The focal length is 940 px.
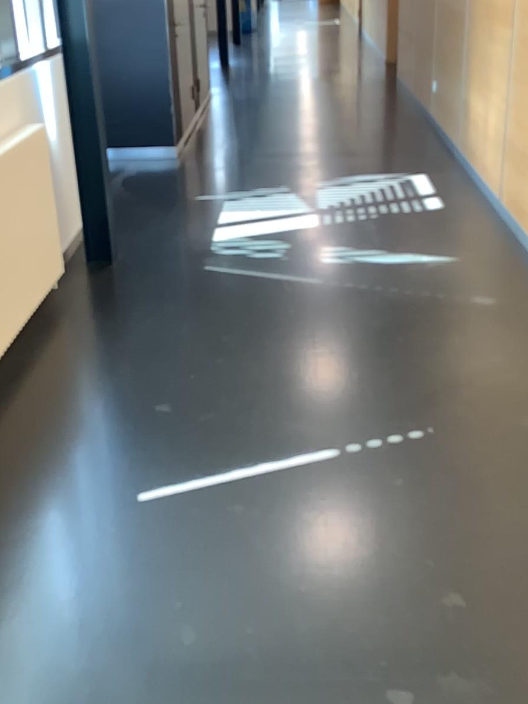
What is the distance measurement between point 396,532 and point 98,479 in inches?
38.5

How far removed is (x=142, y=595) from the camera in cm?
248

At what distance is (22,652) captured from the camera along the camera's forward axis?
2279 mm

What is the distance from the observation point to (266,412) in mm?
3439

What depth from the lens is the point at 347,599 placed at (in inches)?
96.3

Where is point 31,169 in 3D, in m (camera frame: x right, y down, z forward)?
(-1.07, -0.84, 4.27)

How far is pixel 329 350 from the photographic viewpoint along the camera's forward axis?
3939 millimetres

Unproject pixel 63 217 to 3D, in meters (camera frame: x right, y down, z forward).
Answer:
(-1.04, -0.70, 4.81)

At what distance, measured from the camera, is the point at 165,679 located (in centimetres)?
219

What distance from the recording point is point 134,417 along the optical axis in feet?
11.2

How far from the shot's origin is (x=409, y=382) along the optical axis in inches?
143

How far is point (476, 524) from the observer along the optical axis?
108 inches

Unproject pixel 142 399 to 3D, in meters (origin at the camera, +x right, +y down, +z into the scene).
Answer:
(-0.46, 0.18, 3.56)
